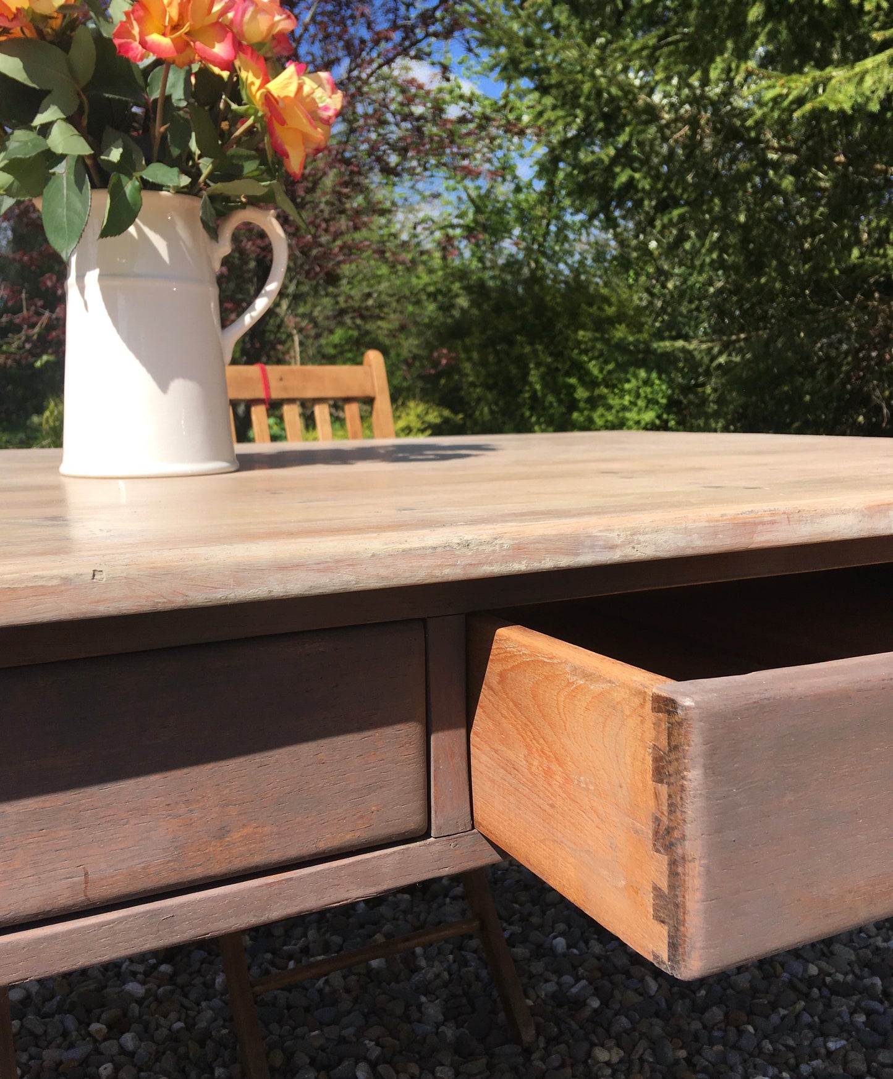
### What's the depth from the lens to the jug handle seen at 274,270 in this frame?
~121.4 cm

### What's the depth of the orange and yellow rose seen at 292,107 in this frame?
~105.5 cm

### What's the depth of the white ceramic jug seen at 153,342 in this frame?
~110.5 cm

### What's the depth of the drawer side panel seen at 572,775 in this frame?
~79.8 cm

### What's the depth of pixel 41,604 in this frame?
~72.7 cm

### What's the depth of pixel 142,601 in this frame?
~74.0 cm

